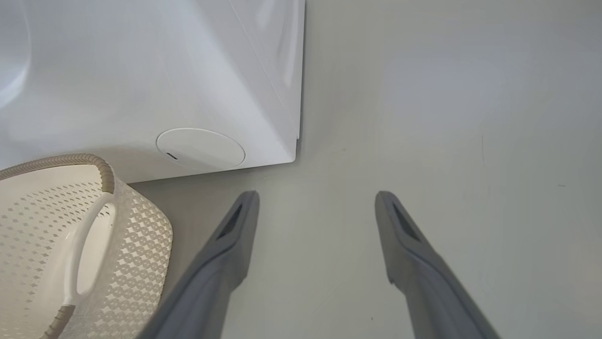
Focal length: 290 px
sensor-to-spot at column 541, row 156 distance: 12.5 in
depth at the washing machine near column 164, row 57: 9.3 in
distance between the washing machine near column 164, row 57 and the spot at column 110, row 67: 2.1 in
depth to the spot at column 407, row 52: 17.5 in
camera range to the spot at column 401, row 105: 16.0 in
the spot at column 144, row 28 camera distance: 8.3 in
